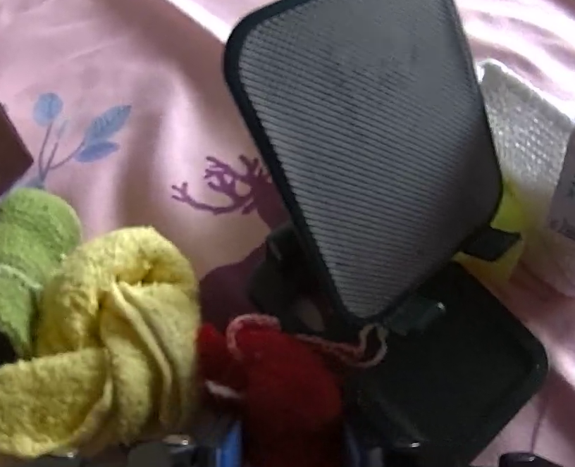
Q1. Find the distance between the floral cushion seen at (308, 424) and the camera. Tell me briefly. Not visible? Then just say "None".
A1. None

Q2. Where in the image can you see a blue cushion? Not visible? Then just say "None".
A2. None

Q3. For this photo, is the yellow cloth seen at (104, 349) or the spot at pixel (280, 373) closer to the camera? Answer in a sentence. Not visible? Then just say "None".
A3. Of the spot at pixel (280, 373) and the yellow cloth seen at (104, 349), the one nearer the lens is the spot at pixel (280, 373).

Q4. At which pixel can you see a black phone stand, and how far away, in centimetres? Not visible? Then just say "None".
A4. (369, 133), 12.1 centimeters

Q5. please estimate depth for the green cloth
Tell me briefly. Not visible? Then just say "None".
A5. The green cloth is at a depth of 15.6 centimeters.

